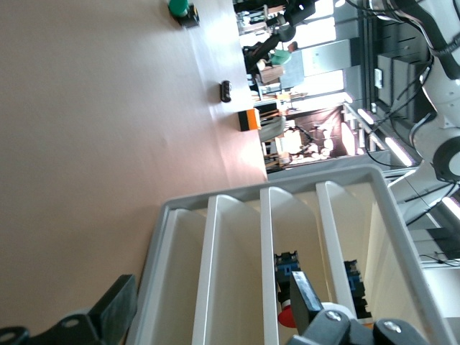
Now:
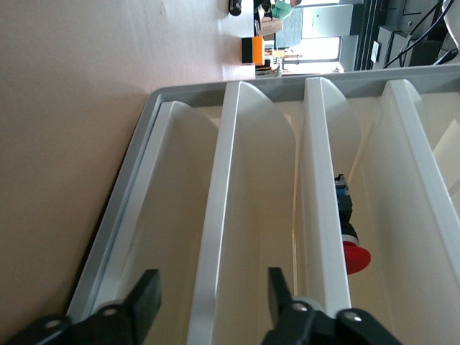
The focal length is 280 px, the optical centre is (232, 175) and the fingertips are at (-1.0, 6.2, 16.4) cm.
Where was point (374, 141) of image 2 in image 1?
[318, 222]
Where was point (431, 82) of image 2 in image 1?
[348, 179]
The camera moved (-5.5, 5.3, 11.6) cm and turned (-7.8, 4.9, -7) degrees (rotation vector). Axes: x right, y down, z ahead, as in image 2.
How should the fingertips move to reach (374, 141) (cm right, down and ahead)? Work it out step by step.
Match in image 1: (318, 222)
Lens distortion: small
With the camera's turn undone = (318, 222) rotated by (7.8, -4.9, 7) degrees = (288, 191)
Parallax in x = 288 - 374 = -86 px
Pixels from centre = 288 - 232 = 56 px
Depth = (focal length * move right - pixels from centre * move ahead) / parallax = (280 * (-5.5) - 56 * 11.6) / (-86) = (-1540 - 649.6) / (-86) = -2189.6 / (-86) = 25.5 cm
Right of the camera: about 13.1 cm
Down from the camera: about -3.1 cm
Offset = (right, down, depth) - fingertips = (13.1, -3.1, 25.5) - (-1.0, 6.2, 16.4) = (14.1, -9.3, 9.1) cm
Would the fingertips close on that exact spot? no
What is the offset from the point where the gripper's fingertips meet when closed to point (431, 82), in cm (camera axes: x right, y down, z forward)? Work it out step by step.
Match in image 1: (348, 179)
Lens distortion: small
With the camera's turn undone = (348, 179) rotated by (7.8, -4.9, 7) degrees = (322, 154)
Parallax in x = 322 - 431 = -109 px
Pixels from centre = 322 - 232 = 90 px
Depth = (focal length * move right - pixels from centre * move ahead) / parallax = (280 * (-5.5) - 90 * 11.6) / (-109) = (-1540 - 1044) / (-109) = -2584 / (-109) = 23.7 cm
Right of the camera: about 17.1 cm
Down from the camera: about -8.0 cm
Offset = (right, down, depth) - fingertips = (17.1, -8.0, 23.7) - (-1.0, 6.2, 16.4) = (18.1, -14.2, 7.3) cm
Would the fingertips close on that exact spot? no
